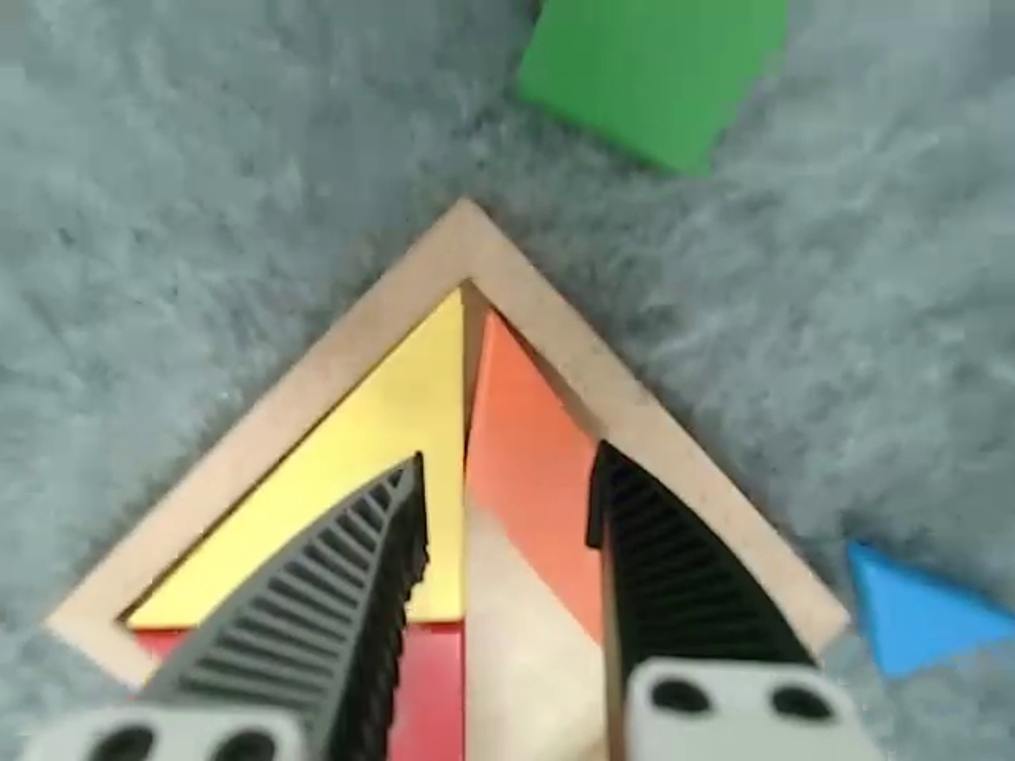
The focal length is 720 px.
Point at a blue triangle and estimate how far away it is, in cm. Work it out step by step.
Location: (922, 619)
Edges: (894, 677), (937, 578)
Size in the image = √((937 - 894)² + (677 - 578)²) = 108 px
Real size ≈ 2.3 cm
Depth = focal length × real size / size in the image = 720 × 2.3 / 108 = 15.3 cm
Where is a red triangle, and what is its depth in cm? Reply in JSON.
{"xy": [530, 458], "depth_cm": 13.7}
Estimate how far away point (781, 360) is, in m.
0.139
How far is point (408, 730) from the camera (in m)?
0.151
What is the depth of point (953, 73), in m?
0.122
